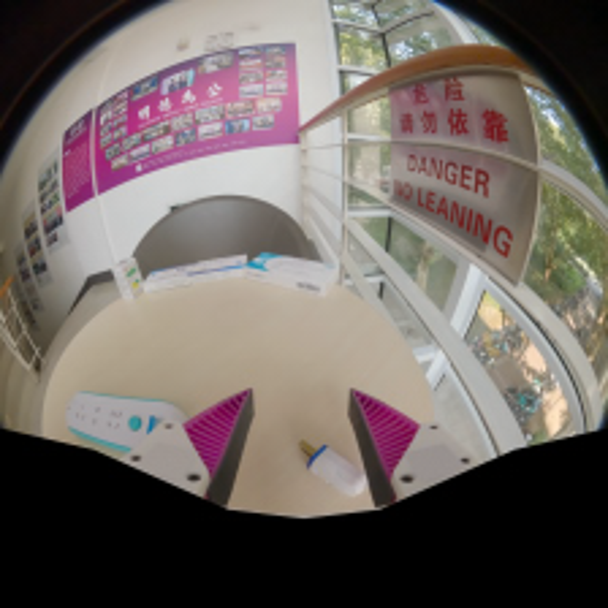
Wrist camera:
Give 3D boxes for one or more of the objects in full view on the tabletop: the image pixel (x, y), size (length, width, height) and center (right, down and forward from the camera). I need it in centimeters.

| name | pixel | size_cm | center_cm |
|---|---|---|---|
| white glue bottle | [324, 462] | [6.4, 2.3, 2.0] | [2.3, 13.5, 15.6] |

